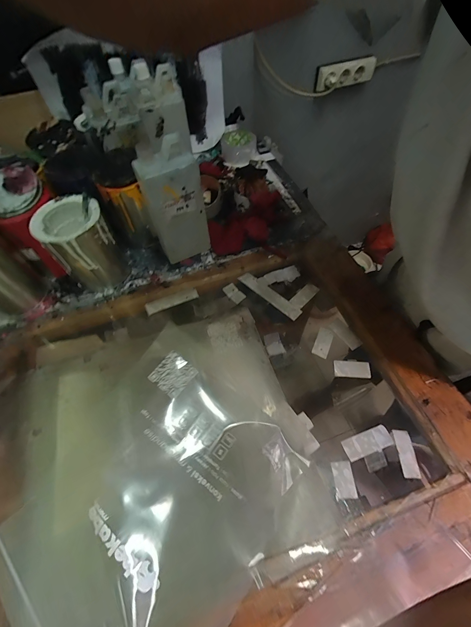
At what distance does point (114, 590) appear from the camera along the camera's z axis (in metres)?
0.314

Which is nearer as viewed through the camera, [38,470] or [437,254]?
[437,254]

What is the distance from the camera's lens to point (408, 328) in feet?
1.479

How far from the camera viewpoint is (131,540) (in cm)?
30.9

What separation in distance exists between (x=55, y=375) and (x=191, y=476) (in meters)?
0.277

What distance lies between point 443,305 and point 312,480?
11.12 inches

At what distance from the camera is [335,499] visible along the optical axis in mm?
350

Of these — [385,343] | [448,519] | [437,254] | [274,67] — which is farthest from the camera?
[274,67]

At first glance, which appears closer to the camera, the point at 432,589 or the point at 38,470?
the point at 432,589

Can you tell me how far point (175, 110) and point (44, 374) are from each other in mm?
564

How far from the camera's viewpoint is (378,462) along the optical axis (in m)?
0.375

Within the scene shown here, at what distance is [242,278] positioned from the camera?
53.9cm

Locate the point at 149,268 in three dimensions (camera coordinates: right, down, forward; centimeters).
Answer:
(-17.5, -9.2, 55.2)

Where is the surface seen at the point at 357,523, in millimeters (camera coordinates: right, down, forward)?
(151, 260, 335)

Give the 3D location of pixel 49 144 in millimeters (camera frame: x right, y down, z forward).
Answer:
(-360, -326, 523)

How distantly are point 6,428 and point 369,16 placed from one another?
639mm

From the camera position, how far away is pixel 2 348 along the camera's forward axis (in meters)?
0.471

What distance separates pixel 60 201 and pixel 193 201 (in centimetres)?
21.8

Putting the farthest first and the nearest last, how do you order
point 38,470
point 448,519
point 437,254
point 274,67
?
1. point 274,67
2. point 38,470
3. point 448,519
4. point 437,254

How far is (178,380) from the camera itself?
15.30 inches

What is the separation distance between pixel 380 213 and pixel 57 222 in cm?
153.7

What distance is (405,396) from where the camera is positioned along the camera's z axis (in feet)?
1.345

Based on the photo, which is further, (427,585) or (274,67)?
(274,67)
